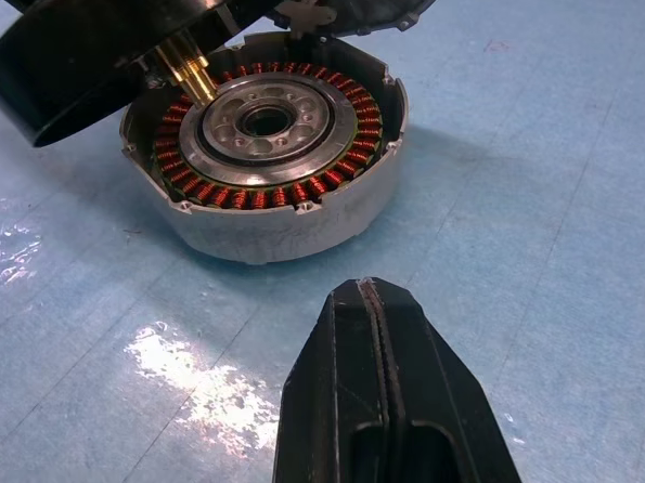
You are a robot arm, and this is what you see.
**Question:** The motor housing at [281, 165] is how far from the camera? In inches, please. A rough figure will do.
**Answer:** 5 inches

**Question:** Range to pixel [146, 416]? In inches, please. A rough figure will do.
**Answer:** 5 inches

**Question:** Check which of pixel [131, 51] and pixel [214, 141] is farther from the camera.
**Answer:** Pixel [214, 141]

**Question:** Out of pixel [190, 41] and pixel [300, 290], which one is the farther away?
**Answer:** Pixel [300, 290]

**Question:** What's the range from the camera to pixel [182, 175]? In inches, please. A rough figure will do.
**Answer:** 6 inches

